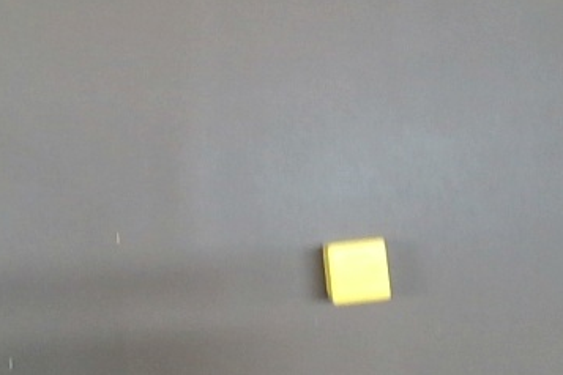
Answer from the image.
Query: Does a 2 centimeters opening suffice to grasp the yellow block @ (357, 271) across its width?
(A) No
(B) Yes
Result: A
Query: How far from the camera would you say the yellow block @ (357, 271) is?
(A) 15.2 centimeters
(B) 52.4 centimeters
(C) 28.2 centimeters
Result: B
